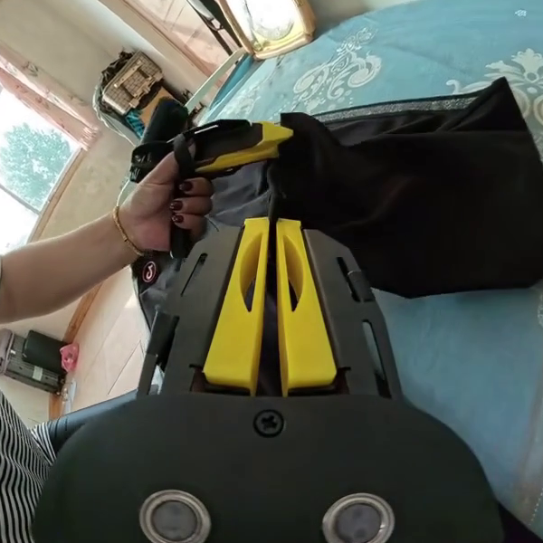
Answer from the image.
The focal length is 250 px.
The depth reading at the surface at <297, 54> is 66.0 cm.
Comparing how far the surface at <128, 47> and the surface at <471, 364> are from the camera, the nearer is the surface at <471, 364>.
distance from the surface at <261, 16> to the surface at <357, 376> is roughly 116.3 cm
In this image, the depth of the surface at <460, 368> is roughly 17.7 cm.
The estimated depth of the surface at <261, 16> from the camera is 65.6 cm.
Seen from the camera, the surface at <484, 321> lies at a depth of 17.5 cm.
